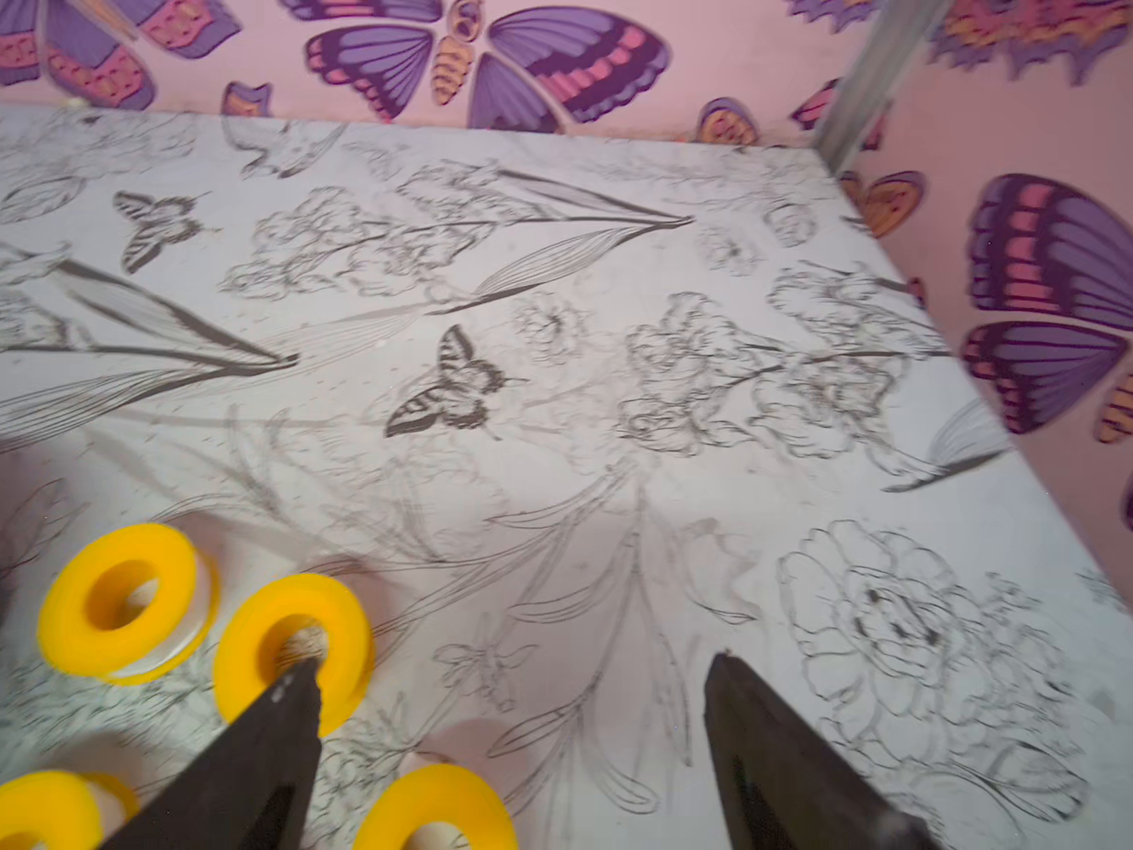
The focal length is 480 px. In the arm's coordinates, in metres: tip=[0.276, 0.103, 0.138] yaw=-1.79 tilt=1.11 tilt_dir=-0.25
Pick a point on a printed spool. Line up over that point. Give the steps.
Printed spool: at (443, 792)
Going straight down, the gripper lands at: (497, 749)
Gap right in the image ≈ -0.020 m
Gap up in the image ≈ -0.014 m
Image right, in the arm's axes = (cos(yaw), sin(yaw)) = (cos(-1.79), sin(-1.79)) = (-0.217, -0.976)
Image up, in the arm's axes = (-sin(yaw), cos(yaw)) = (0.976, -0.217)
Move = gap right × image right + gap up × image up = -0.020 × (-0.217, -0.976) + (-0.014) × (0.976, -0.217) = (-0.009, 0.023) m
Target = tip + move = (0.276, 0.103) + (-0.009, 0.023) = (0.267, 0.126) m
Distance to move = √((-0.009)² + 0.023²) = 0.025 m
Lined up before moving (within 0.02 m)? 0.025 ≥ 0.02, so no
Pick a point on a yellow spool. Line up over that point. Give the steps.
Yellow spool: at (108, 642)
Going straight down, the gripper lands at: (497, 749)
Gap right in the image ≈ -0.155 m
Gap up in the image ≈ 0.029 m
Image right, in the arm's axes = (cos(yaw), sin(yaw)) = (cos(-1.79), sin(-1.79)) = (-0.217, -0.976)
Image up, in the arm's axes = (-sin(yaw), cos(yaw)) = (0.976, -0.217)
Move = gap right × image right + gap up × image up = -0.155 × (-0.217, -0.976) + 0.029 × (0.976, -0.217) = (0.062, 0.145) m
Target = tip + move = (0.276, 0.103) + (0.062, 0.145) = (0.338, 0.248) m
Distance to move = √(0.062² + 0.145²) = 0.158 m
Lined up before moving (within 0.02 m)? 0.158 ≥ 0.02, so no
